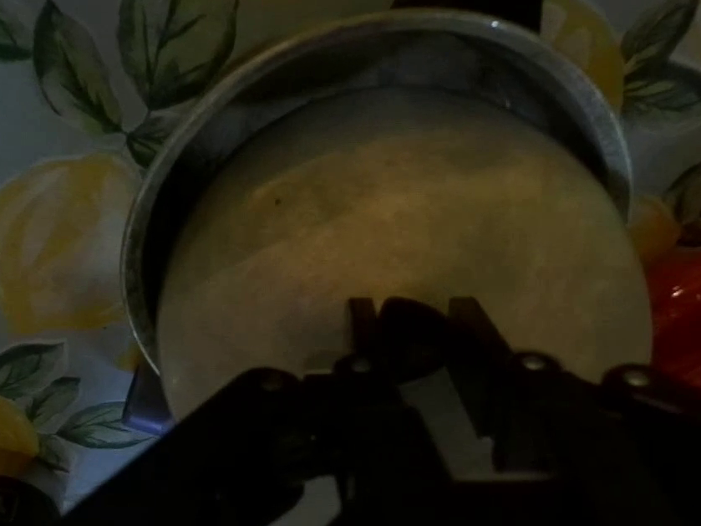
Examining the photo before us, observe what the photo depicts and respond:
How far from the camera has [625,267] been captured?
18.5 cm

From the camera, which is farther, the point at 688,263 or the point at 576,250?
the point at 688,263

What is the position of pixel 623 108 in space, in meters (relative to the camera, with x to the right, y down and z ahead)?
(0.105, -0.060, 0.245)

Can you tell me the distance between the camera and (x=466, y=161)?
0.176m

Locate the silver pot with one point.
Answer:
[147, 208]

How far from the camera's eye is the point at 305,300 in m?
0.170

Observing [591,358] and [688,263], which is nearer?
[591,358]

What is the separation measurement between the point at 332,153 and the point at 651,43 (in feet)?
0.447

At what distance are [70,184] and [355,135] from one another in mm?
112

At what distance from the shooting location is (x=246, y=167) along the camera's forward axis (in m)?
0.180

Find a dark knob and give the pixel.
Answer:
(412, 325)

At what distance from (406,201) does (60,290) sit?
6.12 inches

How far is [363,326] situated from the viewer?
0.150 m

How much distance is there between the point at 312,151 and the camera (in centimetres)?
17.6

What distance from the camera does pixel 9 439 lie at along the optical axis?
0.287 m

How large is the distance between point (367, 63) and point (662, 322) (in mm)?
156

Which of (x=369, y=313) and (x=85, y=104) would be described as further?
(x=85, y=104)

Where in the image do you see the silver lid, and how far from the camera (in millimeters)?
(302, 242), 171 millimeters

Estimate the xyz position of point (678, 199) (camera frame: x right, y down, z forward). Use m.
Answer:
(0.141, -0.027, 0.276)

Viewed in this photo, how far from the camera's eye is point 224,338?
0.173 meters
